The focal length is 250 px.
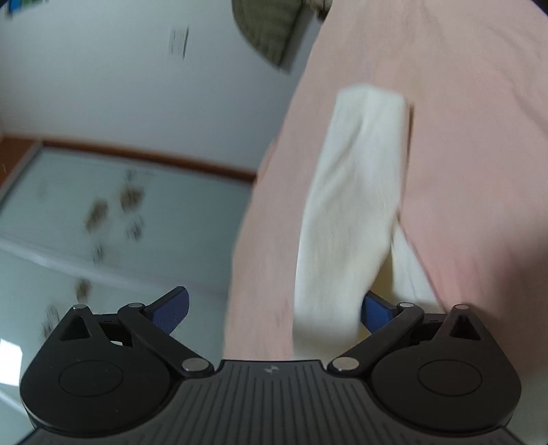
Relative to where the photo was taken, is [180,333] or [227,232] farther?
[227,232]

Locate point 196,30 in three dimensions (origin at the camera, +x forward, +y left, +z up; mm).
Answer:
(971, 421, 1043)

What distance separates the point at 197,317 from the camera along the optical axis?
1133 millimetres

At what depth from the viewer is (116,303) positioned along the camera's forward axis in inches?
40.12

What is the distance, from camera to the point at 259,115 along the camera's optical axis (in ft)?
4.70

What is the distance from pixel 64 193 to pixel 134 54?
958mm

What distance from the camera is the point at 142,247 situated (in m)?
1.24

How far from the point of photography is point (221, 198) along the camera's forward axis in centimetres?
160.5

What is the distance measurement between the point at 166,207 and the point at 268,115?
2.694 ft

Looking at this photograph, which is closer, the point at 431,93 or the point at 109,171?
the point at 431,93

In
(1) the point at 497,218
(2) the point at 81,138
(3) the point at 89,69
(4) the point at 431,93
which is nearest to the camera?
(1) the point at 497,218

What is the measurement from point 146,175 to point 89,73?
83.3 centimetres

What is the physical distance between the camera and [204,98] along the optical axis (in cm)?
131.7

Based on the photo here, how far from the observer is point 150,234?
4.233ft

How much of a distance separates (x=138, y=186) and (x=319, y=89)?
142.3cm

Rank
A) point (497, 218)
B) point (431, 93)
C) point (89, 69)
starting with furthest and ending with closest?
point (89, 69), point (431, 93), point (497, 218)

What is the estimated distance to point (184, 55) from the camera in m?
1.09

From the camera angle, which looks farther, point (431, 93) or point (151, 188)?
point (151, 188)

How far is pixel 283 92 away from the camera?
130.2 cm

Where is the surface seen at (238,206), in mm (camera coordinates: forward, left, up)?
(1614, 253, 169)

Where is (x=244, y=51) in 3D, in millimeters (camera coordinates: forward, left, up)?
(1096, 177, 946)

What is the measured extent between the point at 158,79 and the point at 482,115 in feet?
5.19

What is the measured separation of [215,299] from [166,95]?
3.951 feet
